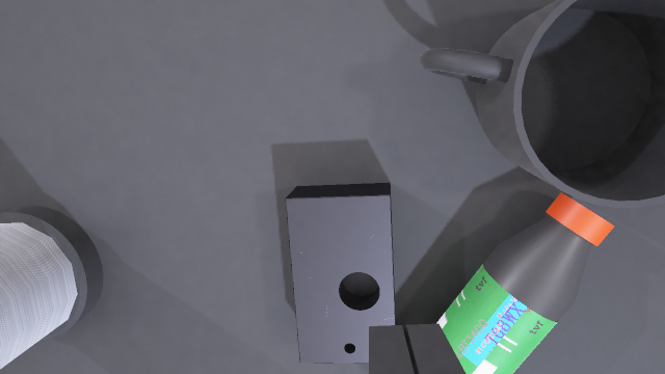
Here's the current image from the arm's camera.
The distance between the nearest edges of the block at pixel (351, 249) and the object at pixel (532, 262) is 0.008 m.
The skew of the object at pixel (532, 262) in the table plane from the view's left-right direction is 58°.
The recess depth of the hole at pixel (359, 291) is 0.018 m.
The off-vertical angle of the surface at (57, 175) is 90°.
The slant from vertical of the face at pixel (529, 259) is 43°.
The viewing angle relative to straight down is 14°.
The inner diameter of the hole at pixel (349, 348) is 0.007 m.
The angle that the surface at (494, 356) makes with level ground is 0°.
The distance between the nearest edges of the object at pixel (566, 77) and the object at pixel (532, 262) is 0.006 m.
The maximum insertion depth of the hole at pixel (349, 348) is 0.008 m.
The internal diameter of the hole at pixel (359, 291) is 0.023 m.
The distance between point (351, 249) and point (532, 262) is 0.093 m.
